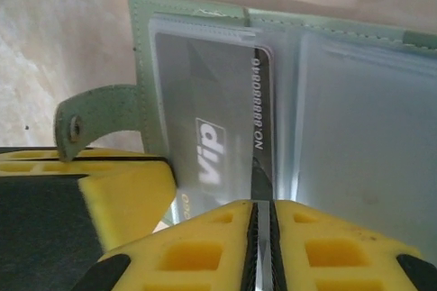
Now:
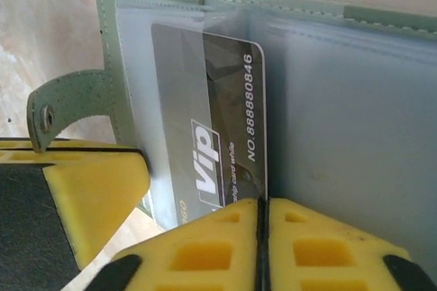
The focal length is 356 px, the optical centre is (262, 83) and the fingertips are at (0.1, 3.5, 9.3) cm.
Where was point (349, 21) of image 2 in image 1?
[408, 46]
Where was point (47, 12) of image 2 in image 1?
[75, 24]
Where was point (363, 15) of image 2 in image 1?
[424, 41]
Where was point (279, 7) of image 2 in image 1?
[332, 30]
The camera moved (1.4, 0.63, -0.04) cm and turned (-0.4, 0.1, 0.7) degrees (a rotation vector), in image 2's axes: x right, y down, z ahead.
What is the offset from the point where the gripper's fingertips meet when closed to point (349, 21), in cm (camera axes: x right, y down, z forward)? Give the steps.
Same point in image 1: (408, 46)
Lens distortion: small
Without the rotation = (408, 46) rotated by (0.4, -0.1, -0.7) degrees = (407, 42)
Parallax in x = 407 - 349 = 58 px
Pixels from centre = 407 - 262 = 145 px
Depth = (focal length * move right - pixels from centre * move ahead) / parallax = (356 * 1.4 - 145 * (-0.04)) / 58 = (498.4 - (-5.8)) / 58 = 504.2 / 58 = 8.7 cm
Right of the camera = (x - centre x) * depth / focal length = (349 - 262) * 8.7 / 356 = 2.1 cm
Down from the camera = (y - centre y) * depth / focal length = (21 - 83) * 8.7 / 356 = -1.5 cm
Offset = (right, down, depth) - fingertips = (2.1, -1.5, 8.7) - (0.1, 3.5, 9.3) = (2.0, -5.0, -0.6) cm
Between the fingers? no
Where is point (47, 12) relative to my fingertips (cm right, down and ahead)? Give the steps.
Same point in image 1: (75, 24)
Lens distortion: small
Without the rotation = (75, 24) rotated by (0.4, -0.1, -0.7) degrees = (73, 24)
Parallax in x = 73 - 47 = 26 px
Pixels from centre = 73 - 262 = -189 px
Depth = (focal length * move right - pixels from centre * move ahead) / parallax = (356 * 1.4 - (-189) * (-0.04)) / 26 = (498.4 - 7.56) / 26 = 490.84 / 26 = 18.9 cm
Right of the camera: about -11.6 cm
Down from the camera: about -3.8 cm
Offset = (right, down, depth) - fingertips = (-11.6, -3.8, 18.9) - (0.1, 3.5, 9.3) = (-11.7, -7.3, 9.6) cm
Between the fingers? no
